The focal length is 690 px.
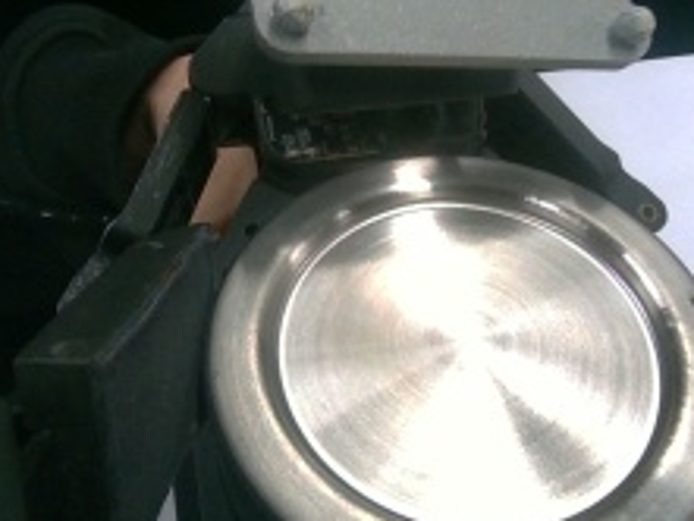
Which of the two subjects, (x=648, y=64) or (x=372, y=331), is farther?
(x=648, y=64)

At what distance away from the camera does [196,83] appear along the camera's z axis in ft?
0.47

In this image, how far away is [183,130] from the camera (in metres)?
0.14

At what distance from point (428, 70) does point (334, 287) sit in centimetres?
5.3

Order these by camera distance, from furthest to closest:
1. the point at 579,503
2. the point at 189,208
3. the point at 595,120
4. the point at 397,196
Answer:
the point at 595,120 > the point at 189,208 > the point at 397,196 > the point at 579,503

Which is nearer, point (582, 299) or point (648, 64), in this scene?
point (582, 299)

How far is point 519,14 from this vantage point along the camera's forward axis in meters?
0.10

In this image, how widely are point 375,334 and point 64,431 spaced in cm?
3.5

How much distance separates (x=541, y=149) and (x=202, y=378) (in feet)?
0.34

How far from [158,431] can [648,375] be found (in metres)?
0.06

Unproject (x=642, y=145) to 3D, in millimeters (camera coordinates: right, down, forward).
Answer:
(208, -80, 461)

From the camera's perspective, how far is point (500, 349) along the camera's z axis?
82 mm

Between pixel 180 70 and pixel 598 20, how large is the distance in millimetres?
168

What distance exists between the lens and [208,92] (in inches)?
5.68

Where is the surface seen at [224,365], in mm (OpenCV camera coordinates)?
(-14, 12, 82)

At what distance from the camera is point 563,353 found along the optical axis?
0.268ft

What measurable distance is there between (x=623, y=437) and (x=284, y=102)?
0.293ft

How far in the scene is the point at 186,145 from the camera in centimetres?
14.0

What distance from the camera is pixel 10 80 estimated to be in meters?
0.26

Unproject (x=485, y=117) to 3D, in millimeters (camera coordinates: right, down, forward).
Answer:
(33, -34, 160)

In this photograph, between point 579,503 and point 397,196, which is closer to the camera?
point 579,503

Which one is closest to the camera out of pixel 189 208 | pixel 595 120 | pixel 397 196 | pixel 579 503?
pixel 579 503

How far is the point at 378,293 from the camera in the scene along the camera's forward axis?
0.287 ft
